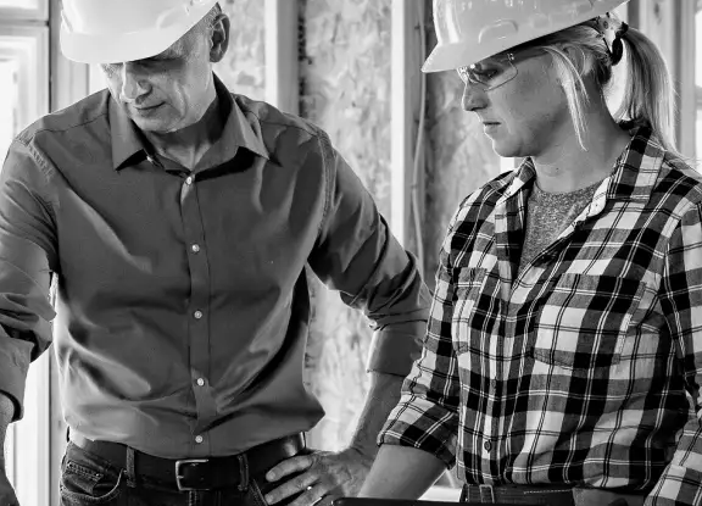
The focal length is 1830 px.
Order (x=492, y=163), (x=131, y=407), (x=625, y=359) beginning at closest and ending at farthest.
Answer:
(x=625, y=359)
(x=131, y=407)
(x=492, y=163)

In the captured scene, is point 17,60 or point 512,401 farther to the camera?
point 17,60

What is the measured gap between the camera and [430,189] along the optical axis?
604cm

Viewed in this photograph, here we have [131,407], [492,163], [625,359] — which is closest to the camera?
[625,359]

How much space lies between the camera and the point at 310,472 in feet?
10.2

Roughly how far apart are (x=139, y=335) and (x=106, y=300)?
9 centimetres

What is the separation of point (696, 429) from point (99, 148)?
4.72 feet

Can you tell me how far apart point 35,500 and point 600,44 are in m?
3.97

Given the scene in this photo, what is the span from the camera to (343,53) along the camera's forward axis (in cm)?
610

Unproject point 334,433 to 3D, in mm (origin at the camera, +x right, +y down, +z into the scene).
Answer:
(-54, 593, 5999)

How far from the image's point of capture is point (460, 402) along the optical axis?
254 cm

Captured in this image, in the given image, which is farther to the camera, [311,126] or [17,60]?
[17,60]

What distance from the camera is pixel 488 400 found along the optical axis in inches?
96.1

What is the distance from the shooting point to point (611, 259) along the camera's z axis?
234 centimetres

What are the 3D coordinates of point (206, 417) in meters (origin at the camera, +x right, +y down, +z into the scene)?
(-0.25, 0.29, 3.16)

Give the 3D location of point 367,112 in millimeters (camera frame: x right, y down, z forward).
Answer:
(54, -463, 6070)

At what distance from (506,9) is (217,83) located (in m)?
0.95

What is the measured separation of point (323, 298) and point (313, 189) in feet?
8.99

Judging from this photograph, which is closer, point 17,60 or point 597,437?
point 597,437

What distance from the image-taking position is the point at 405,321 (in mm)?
3517

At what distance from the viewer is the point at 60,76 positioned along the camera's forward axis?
6.08m

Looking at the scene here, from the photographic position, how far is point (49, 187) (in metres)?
3.23

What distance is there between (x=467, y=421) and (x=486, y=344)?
0.36 ft
